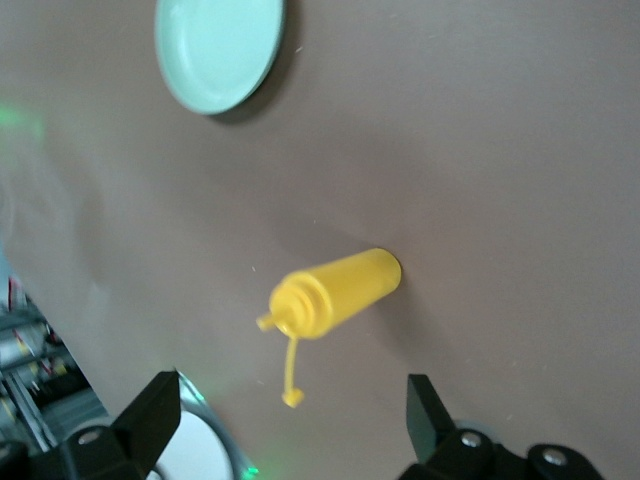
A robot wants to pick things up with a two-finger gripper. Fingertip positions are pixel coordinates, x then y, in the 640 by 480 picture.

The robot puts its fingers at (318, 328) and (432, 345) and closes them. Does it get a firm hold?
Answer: No

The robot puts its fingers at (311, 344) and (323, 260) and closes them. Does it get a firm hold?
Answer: Yes

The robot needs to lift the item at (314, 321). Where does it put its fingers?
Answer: [[311, 256], [311, 344]]

